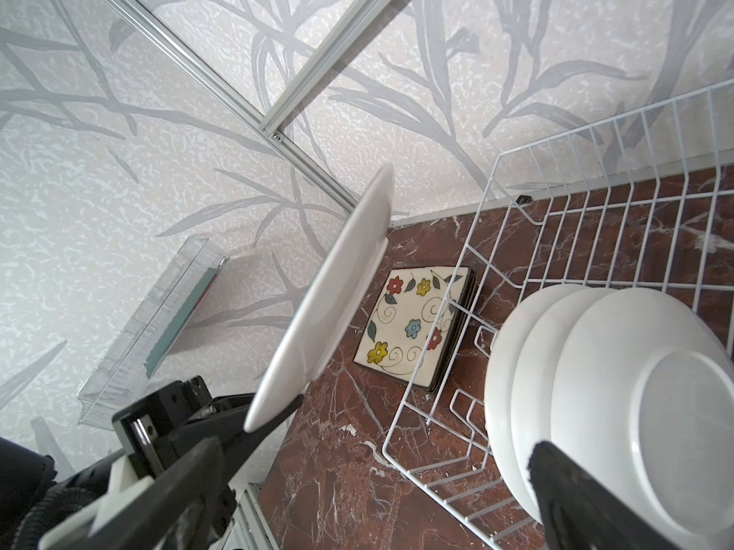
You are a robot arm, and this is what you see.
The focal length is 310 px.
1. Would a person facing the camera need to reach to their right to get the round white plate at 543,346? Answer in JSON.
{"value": "no"}
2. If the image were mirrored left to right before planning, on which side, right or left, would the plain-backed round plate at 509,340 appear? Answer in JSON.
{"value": "left"}
